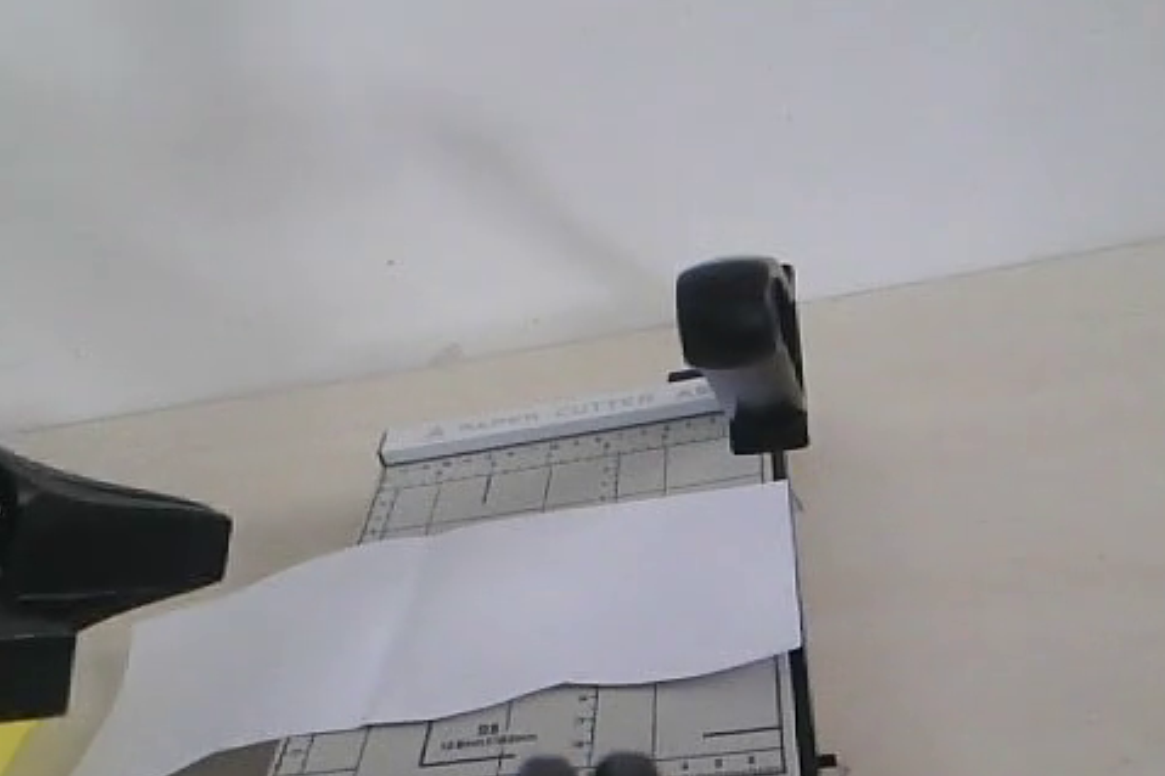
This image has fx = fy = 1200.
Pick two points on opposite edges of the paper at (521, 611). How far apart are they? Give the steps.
True size ≈ 27.9 cm
Endpoints: (115, 704), (793, 550)
Size in pixels = √((793 − 115)² + (704 − 550)²) = 695 px
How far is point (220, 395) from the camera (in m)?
0.737
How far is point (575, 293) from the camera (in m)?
0.668
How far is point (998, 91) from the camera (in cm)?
57.5
